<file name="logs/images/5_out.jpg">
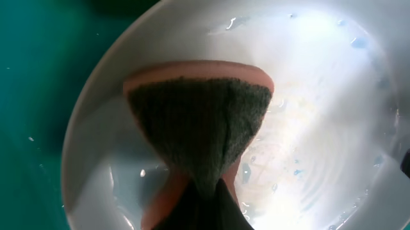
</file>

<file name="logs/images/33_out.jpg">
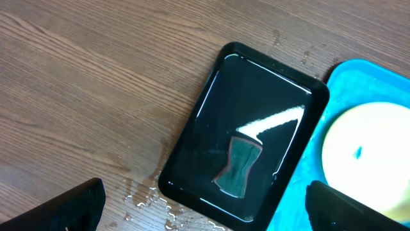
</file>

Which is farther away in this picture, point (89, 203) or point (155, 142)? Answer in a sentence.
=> The more distant is point (155, 142).
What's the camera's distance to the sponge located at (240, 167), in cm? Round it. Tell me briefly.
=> Roughly 36 centimeters from the viewpoint.
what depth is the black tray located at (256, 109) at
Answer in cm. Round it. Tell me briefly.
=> 36 centimeters, roughly.
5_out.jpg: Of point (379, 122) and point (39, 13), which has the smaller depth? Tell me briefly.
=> Should be point (39, 13).
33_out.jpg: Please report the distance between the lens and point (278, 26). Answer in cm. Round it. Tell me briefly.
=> Around 37 centimeters.
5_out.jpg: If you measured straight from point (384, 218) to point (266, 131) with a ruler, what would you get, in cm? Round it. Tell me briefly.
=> Estimated: 11 centimeters.
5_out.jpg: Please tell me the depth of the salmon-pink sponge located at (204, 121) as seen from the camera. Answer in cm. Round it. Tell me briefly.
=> Approximately 8 centimeters.
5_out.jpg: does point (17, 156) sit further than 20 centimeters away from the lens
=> No.
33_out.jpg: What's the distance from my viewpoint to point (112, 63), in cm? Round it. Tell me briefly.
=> Close to 37 centimeters.
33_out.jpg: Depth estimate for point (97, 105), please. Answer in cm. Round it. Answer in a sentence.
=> Its depth is about 37 centimeters.
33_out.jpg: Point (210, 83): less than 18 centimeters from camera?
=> No.
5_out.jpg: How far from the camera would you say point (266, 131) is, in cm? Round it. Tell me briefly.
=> Maybe 11 centimeters.
